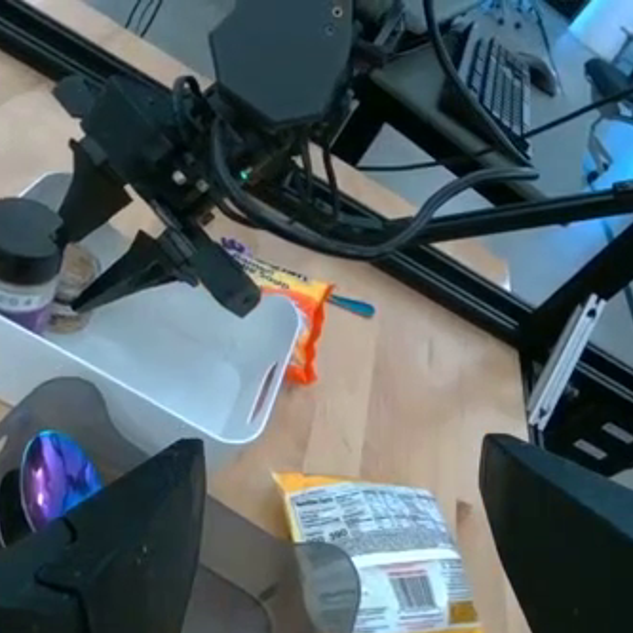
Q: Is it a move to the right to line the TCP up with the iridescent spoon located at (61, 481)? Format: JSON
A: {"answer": false}
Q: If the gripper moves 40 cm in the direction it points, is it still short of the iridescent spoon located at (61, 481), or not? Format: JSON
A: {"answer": false}
